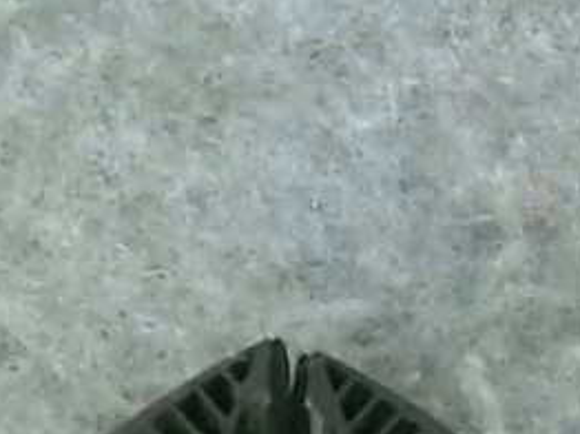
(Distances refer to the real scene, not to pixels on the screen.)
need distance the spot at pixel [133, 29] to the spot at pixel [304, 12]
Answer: I'd say 3.4 centimetres.
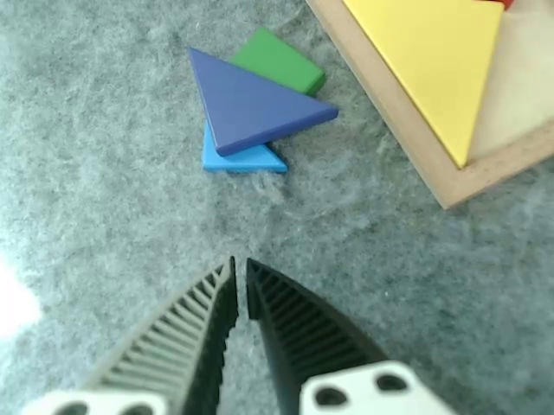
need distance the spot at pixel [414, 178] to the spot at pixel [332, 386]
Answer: I'd say 9.5 centimetres.
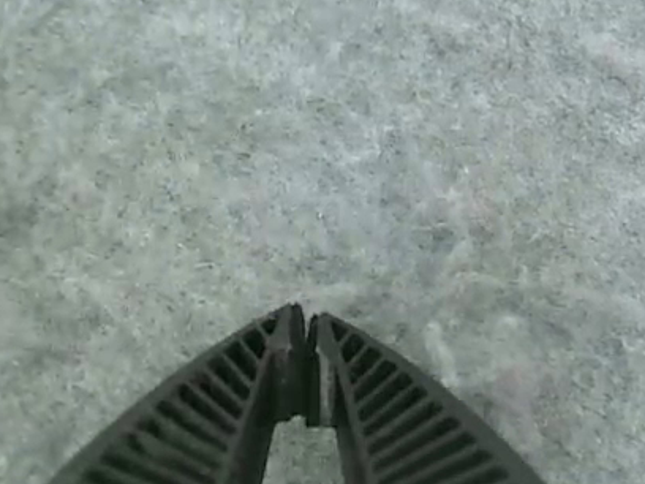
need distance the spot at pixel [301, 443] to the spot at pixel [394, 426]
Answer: I'd say 6.8 centimetres.
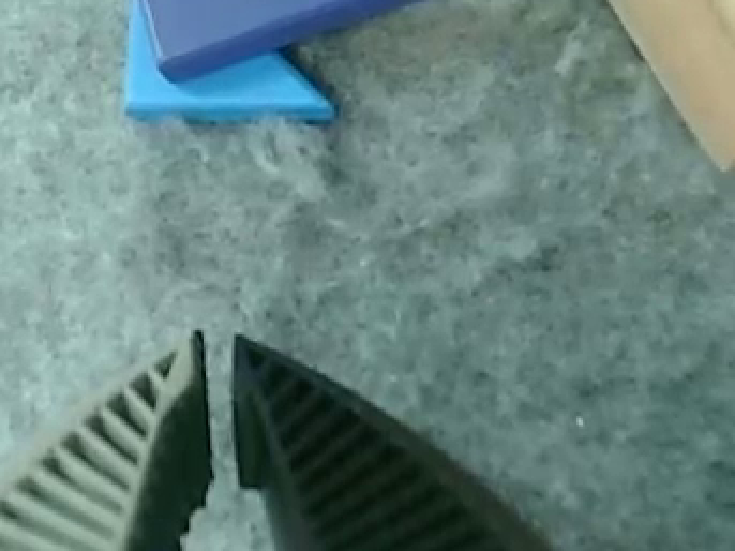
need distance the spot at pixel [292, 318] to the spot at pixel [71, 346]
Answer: I'd say 3.6 centimetres.
